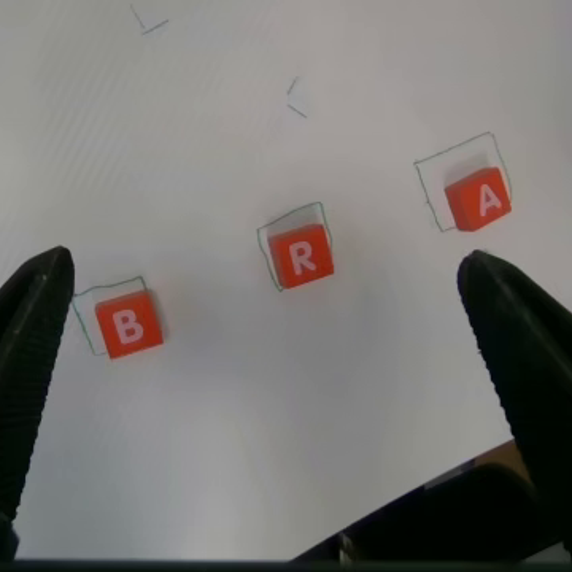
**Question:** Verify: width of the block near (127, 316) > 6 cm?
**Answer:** no

